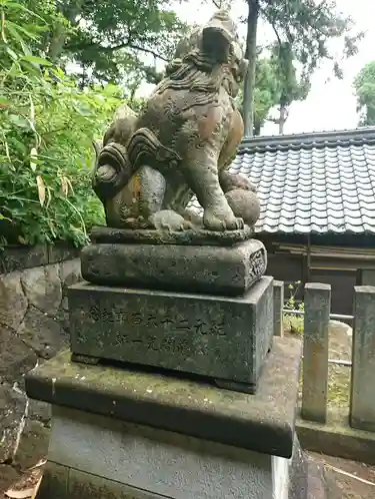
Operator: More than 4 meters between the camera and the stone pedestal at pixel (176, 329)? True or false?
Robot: false
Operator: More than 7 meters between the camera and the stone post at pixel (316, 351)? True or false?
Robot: false
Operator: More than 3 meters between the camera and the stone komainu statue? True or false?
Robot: false
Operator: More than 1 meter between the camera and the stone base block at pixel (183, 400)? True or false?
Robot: true
